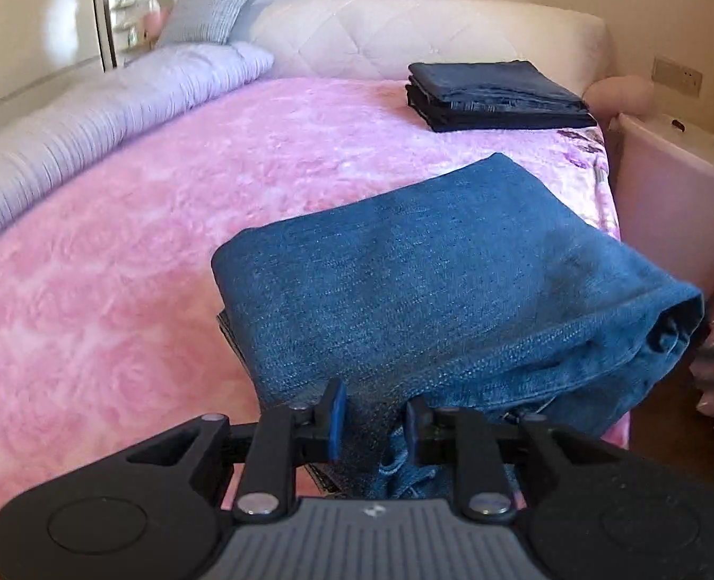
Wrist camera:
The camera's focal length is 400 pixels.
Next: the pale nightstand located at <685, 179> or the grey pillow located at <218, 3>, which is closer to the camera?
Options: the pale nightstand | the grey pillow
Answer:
the pale nightstand
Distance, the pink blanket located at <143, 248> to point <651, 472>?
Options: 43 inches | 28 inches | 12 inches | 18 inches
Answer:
18 inches
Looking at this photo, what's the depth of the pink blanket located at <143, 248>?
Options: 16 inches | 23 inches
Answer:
16 inches
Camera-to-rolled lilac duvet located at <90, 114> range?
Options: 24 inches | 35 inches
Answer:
24 inches
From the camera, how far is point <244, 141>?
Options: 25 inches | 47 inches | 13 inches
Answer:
25 inches
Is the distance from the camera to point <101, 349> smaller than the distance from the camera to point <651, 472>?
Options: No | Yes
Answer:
No
